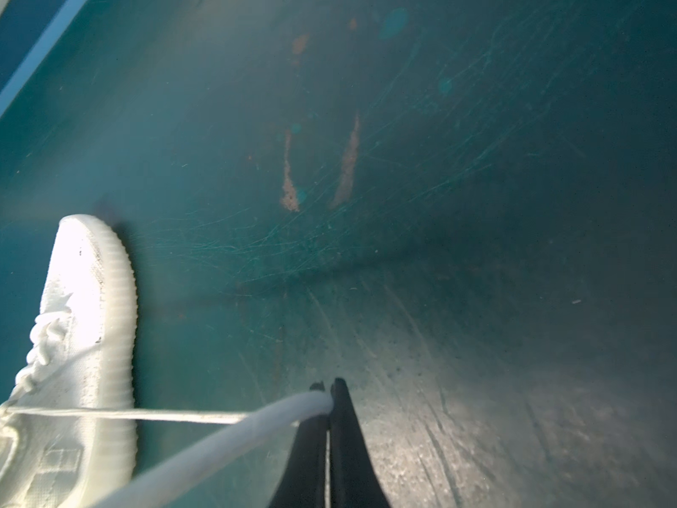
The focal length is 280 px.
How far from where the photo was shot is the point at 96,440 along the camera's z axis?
0.22 metres

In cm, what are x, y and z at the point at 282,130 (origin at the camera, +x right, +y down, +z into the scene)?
(-4.1, -8.5, 20.1)

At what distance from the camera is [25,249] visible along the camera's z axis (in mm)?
363

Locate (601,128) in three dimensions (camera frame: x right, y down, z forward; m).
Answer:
(0.117, -0.053, 0.131)

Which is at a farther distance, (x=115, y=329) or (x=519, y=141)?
(x=115, y=329)

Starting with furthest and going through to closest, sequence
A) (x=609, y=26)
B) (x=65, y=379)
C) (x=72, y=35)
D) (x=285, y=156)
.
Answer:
(x=72, y=35), (x=65, y=379), (x=285, y=156), (x=609, y=26)

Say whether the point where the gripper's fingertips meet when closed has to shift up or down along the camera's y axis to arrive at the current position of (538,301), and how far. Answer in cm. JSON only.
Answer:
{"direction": "up", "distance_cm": 2.4}

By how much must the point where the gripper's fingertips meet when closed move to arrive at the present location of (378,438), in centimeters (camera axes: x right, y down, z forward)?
(2.8, 5.1, 6.9)

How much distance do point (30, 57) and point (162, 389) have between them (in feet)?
1.69

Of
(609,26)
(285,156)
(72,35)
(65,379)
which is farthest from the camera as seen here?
(72,35)

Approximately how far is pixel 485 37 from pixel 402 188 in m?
0.09

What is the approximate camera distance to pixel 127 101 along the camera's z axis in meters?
0.28

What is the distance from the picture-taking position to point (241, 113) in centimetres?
21.8

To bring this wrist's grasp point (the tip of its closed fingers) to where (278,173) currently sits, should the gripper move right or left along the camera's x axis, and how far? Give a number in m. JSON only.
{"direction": "left", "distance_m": 0.037}

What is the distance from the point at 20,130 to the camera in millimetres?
399

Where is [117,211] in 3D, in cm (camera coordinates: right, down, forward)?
(-23.0, -4.2, 28.0)

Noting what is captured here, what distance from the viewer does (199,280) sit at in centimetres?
22.7

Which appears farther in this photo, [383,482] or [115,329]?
[115,329]

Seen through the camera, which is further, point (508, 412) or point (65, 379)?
point (65, 379)

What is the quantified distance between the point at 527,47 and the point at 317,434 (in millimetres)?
186

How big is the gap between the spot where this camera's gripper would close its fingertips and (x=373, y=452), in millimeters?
94

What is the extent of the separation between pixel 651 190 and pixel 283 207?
0.606ft

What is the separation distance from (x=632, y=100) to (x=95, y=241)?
380 millimetres

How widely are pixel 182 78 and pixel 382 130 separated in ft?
0.68

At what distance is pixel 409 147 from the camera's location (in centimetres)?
16.5

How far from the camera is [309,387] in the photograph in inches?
7.27

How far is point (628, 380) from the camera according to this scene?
0.13 metres
